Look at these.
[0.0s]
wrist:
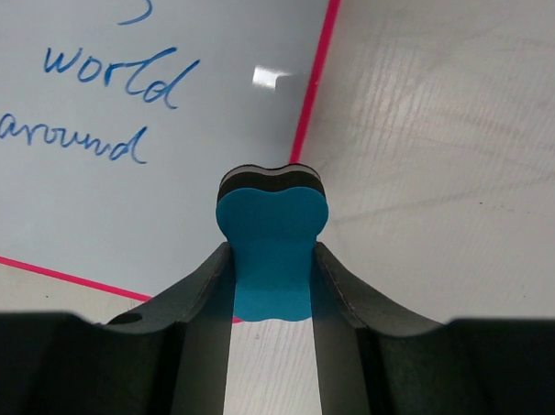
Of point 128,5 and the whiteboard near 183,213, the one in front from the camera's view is point 128,5.
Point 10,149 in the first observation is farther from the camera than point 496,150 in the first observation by 0.035 m.
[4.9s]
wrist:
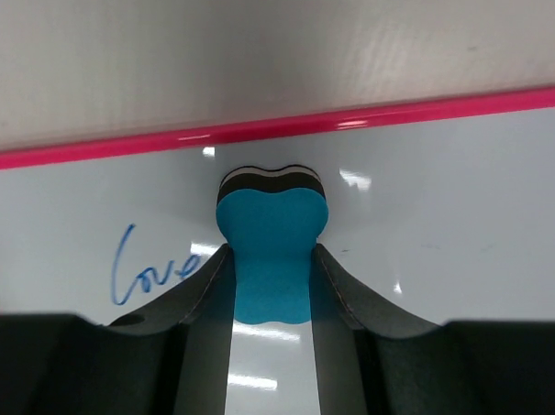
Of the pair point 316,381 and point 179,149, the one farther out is point 316,381.
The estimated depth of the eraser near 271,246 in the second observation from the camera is 0.140 m.
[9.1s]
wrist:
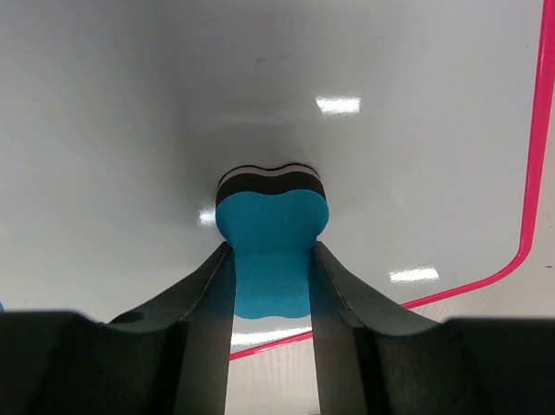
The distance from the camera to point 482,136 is 0.143 m.
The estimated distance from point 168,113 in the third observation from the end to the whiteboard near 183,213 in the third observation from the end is 0.067 m.
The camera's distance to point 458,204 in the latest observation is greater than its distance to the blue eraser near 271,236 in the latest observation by 0.026 m.
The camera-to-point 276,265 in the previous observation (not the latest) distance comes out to 0.144 m.
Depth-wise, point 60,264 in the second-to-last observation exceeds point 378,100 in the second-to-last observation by 0.045 m.
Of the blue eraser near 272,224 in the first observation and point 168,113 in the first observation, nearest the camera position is the blue eraser near 272,224 in the first observation.
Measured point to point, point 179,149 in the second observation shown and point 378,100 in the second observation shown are 0.078 m apart.
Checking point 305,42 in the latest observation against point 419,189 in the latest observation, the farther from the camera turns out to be point 419,189 in the latest observation.
